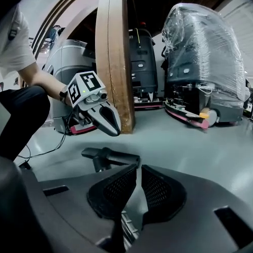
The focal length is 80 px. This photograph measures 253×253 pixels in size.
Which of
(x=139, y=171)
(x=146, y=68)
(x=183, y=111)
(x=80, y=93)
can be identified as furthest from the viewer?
(x=146, y=68)

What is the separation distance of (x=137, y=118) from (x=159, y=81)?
1176mm

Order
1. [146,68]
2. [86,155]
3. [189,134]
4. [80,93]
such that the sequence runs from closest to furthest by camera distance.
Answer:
[80,93] → [86,155] → [189,134] → [146,68]

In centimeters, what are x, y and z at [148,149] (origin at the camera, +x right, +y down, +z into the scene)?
(9.4, 10.0, 31.3)

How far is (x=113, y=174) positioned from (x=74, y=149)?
409mm

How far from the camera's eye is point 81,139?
1.565 feet

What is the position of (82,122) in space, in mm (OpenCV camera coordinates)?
(-142, -14, 236)

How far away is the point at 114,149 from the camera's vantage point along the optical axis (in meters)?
0.349

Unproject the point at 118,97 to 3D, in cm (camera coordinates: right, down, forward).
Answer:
(-4.1, -14.3, 37.2)

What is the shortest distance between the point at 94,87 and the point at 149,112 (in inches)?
28.72

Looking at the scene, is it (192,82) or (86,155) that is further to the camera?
(192,82)

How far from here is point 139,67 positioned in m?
0.750

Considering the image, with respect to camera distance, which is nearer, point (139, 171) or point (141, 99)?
point (139, 171)

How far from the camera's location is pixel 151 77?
780 millimetres

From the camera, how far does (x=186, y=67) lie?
0.382 m

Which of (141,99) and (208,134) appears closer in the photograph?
(208,134)

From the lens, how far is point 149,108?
2.921ft

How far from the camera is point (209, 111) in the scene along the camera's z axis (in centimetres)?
33.5

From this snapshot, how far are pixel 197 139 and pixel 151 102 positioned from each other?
0.662 m

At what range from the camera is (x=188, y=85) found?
0.423 metres

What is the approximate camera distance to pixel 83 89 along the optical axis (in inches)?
6.48

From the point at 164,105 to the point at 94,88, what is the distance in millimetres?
942

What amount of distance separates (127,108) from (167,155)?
290 mm
